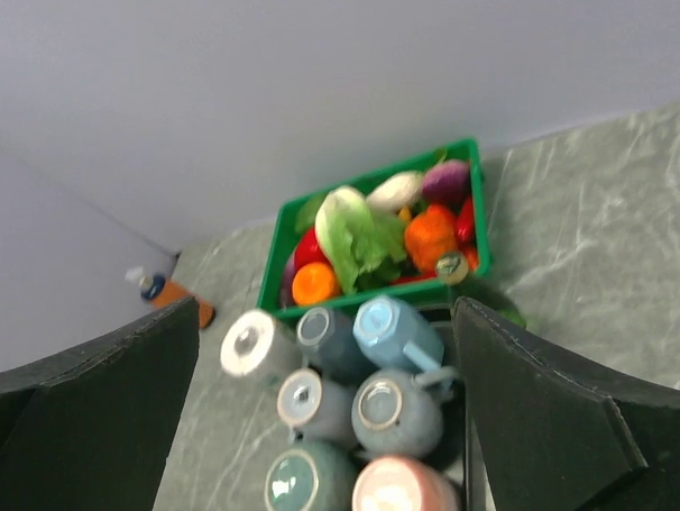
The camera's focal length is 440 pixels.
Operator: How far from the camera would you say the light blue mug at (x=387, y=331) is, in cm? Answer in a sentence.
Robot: The estimated depth of the light blue mug at (x=387, y=331) from the camera is 49.1cm.
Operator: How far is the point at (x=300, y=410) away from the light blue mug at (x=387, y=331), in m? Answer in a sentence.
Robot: The light blue mug at (x=387, y=331) lies at a distance from the point at (x=300, y=410) of about 0.143m.
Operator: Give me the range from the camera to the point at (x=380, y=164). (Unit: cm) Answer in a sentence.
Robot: In camera coordinates, the point at (x=380, y=164) has a depth of 76.0cm.
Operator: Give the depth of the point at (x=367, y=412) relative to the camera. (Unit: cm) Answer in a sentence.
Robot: Along the camera's viewing axis, the point at (x=367, y=412) is 47.6cm out.
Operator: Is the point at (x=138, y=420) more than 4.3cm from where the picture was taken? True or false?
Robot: True.
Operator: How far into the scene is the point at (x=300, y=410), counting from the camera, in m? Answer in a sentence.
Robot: From the viewpoint of this photo, the point at (x=300, y=410) is 0.520m away.
